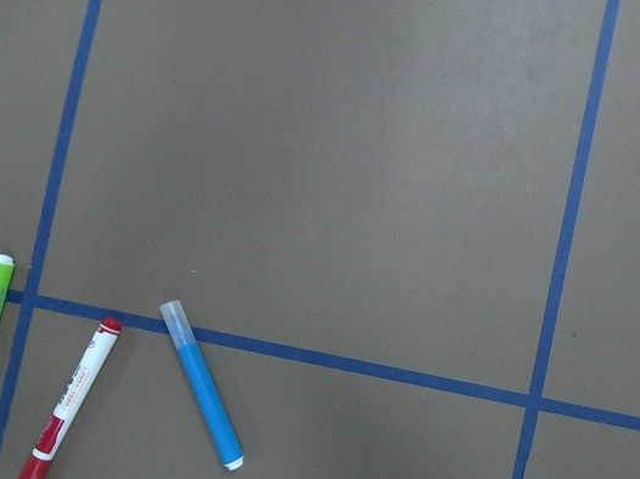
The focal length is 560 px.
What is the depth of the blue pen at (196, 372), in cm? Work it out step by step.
Physical span ≈ 13.4 cm
Edge pixels: (167, 302), (237, 468)
Span in the image = √((237 - 167)² + (468 - 302)²) = 180 px
Distance = focal length · physical span / span in the image = 560 · 13.4 / 180 = 41.7 cm
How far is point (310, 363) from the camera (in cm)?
43.0
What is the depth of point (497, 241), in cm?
43.6
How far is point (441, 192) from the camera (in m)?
0.44
